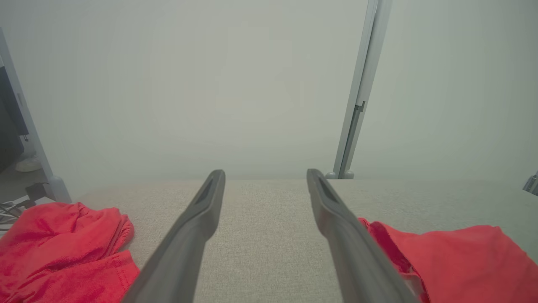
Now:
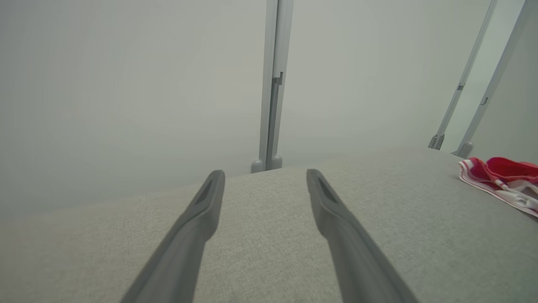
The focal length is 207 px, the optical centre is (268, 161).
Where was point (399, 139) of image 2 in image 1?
[485, 174]
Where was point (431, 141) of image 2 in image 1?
[527, 182]
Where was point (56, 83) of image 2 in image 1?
[211, 103]
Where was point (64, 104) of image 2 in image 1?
[212, 116]
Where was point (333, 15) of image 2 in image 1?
[418, 56]
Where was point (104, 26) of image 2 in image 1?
[246, 69]
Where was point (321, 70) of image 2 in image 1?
[401, 102]
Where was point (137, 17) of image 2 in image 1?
[266, 63]
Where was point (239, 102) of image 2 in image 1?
[324, 123]
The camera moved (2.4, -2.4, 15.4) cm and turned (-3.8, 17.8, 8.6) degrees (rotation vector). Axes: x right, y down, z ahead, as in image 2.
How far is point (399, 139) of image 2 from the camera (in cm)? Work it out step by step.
In image 1: (485, 174)
Lens distortion: too large to triangulate
Estimated depth ≈ 93.9 cm
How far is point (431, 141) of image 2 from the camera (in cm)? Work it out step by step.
In image 1: (527, 182)
Lens distortion: too large to triangulate
Estimated depth ≈ 105.3 cm
